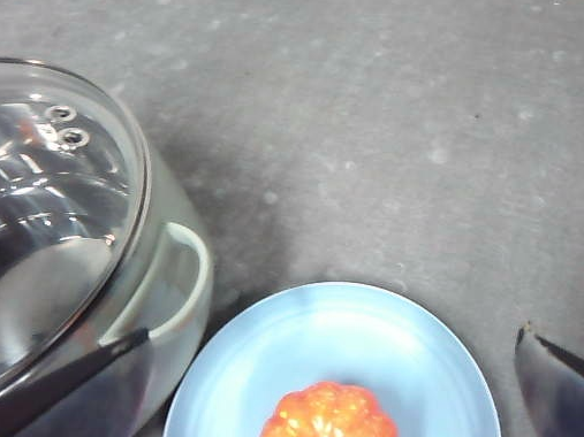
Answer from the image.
the plate near (419, 349) forward separation from the jaw tips along the tool axis (centimetres) = 18.3
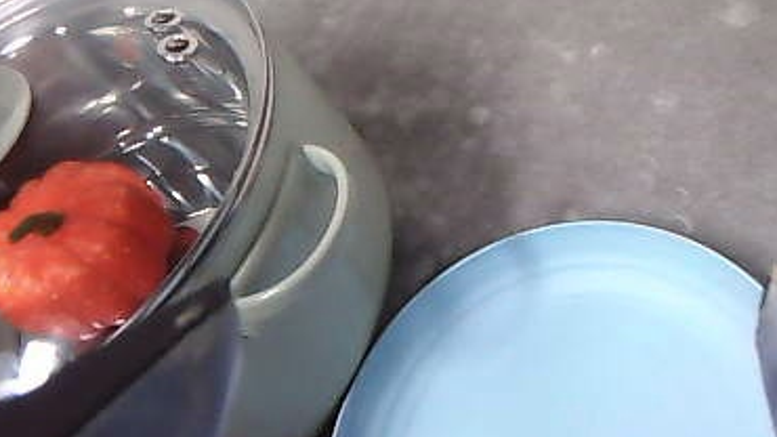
the blue plate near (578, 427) forward separation from the jaw tips along the tool axis (centimetres) = 19.9
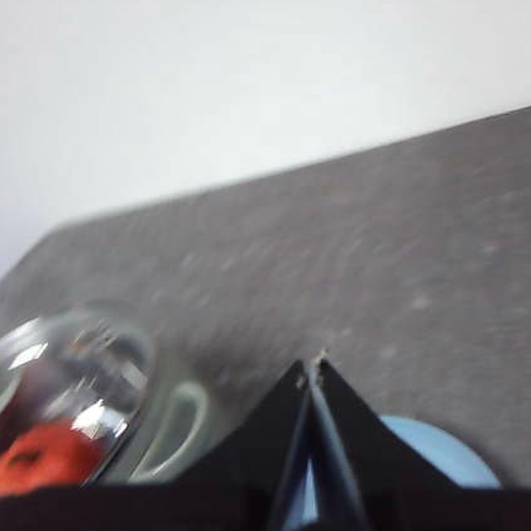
the pumpkin forward separation from the jaw tips along the tool axis (centimetres) = 20.7
